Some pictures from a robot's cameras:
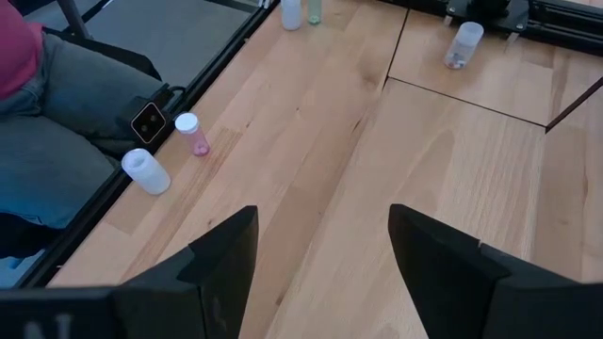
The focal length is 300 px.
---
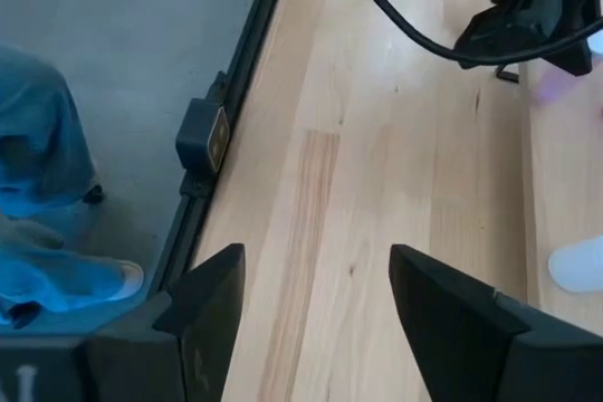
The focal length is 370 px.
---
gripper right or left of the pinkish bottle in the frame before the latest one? right
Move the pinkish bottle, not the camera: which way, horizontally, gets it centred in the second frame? left
